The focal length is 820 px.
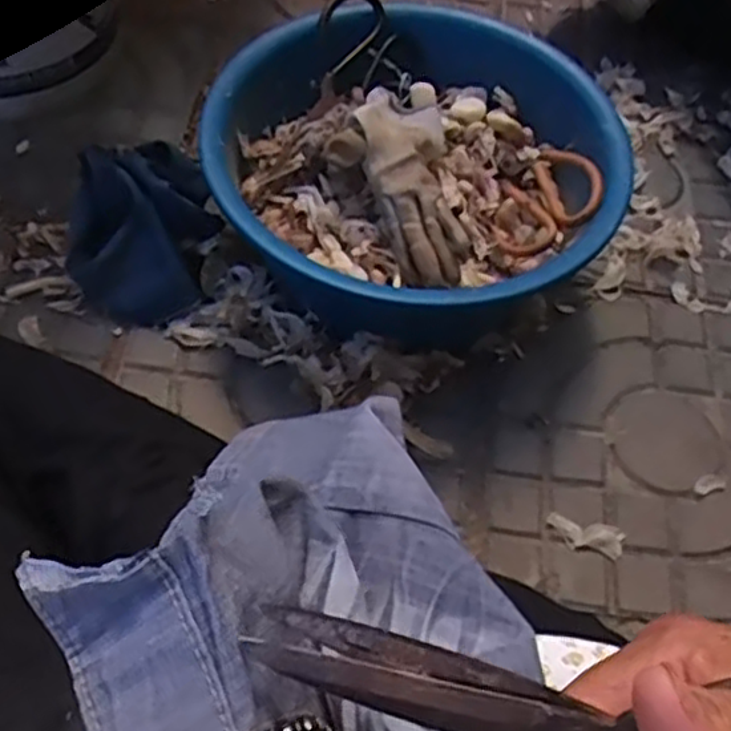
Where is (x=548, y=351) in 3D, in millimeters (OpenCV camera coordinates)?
(158, -12, 710)

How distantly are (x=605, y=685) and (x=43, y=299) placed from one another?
600 millimetres

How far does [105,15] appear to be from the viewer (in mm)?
797

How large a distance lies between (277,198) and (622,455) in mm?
351

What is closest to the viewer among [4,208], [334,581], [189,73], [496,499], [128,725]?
[128,725]

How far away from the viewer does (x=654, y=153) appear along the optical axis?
83.3 centimetres

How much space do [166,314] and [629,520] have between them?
1.364 ft

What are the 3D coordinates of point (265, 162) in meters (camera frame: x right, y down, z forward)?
(-0.085, -0.172, 0.696)

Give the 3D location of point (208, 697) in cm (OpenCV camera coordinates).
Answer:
(-4.3, 9.0, 22.1)

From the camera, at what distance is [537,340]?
2.344ft

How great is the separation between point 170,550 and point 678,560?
0.492 metres

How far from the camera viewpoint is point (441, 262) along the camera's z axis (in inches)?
24.07

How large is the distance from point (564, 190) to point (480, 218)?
93 millimetres

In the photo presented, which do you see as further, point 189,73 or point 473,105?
point 189,73

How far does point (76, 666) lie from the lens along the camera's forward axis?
8.94 inches

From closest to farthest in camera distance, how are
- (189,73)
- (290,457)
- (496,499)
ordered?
(290,457) → (496,499) → (189,73)

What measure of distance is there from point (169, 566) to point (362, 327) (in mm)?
463

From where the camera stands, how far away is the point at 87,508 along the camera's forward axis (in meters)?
0.458

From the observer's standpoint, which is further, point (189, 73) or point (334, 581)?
point (189, 73)

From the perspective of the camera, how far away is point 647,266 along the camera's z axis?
761mm

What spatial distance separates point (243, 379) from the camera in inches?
26.96

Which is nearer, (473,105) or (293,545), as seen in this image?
(293,545)

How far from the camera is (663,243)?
763 mm
